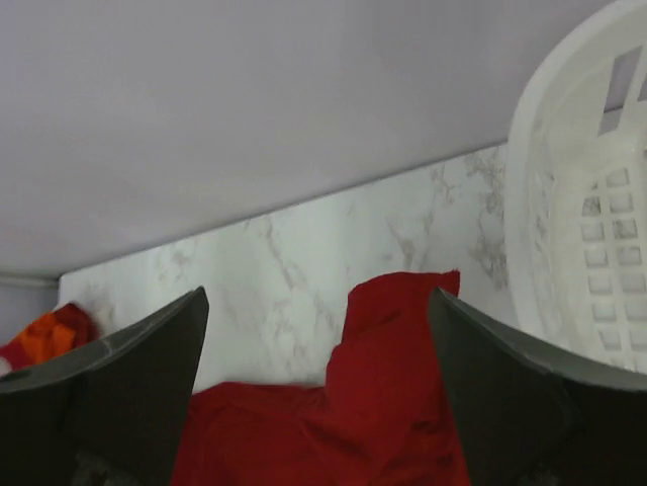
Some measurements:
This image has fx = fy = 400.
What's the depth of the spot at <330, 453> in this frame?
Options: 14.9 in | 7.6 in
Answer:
14.9 in
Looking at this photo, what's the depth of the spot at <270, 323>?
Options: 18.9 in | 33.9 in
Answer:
18.9 in
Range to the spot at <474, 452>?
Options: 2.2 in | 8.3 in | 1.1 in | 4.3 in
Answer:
4.3 in
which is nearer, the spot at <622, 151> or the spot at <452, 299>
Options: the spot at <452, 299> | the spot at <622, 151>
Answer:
the spot at <452, 299>
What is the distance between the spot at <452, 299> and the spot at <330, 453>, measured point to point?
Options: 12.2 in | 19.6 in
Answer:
12.2 in
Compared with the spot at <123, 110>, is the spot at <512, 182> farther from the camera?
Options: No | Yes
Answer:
No
